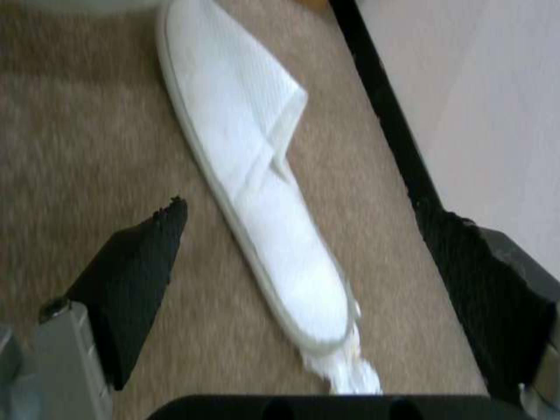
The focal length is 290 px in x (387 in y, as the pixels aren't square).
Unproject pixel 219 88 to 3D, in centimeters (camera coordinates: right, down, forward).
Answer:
(-5.2, -7.8, 24.0)

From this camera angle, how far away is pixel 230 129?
240mm

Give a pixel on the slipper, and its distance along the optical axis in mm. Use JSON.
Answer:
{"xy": [256, 192], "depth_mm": 241}

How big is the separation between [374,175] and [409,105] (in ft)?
0.51

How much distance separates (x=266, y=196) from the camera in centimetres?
24.7

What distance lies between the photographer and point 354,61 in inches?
23.49

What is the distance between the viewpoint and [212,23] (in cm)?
24.6

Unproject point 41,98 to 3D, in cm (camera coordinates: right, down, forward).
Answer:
(-13.8, -4.9, 16.4)

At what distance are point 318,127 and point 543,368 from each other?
1.147ft

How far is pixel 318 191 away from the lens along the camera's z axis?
347 mm

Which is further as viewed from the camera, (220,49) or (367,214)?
(367,214)

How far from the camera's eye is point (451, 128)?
506 millimetres

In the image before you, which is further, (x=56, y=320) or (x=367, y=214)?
(x=367, y=214)

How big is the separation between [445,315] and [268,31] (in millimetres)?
458

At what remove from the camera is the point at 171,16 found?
231mm

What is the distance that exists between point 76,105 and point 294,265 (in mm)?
175

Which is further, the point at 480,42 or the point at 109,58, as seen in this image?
the point at 480,42

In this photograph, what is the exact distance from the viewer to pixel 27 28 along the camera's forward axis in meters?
0.17
